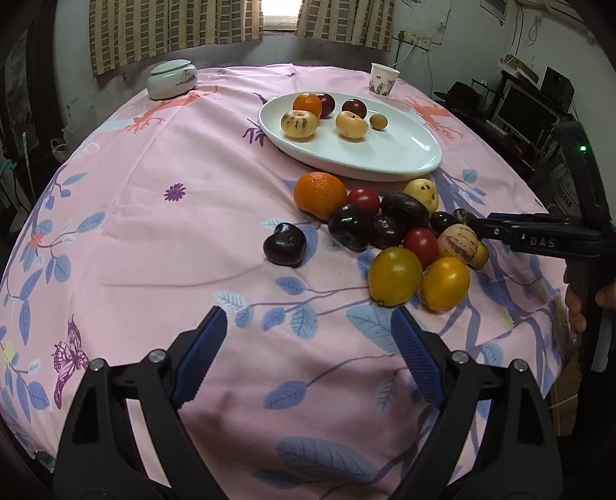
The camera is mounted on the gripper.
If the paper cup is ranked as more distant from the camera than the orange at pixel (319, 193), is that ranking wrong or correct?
correct
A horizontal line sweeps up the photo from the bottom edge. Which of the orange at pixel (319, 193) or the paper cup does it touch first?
the orange
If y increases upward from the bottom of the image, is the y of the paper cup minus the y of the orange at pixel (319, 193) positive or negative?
positive
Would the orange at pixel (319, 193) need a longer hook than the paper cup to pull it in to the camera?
no
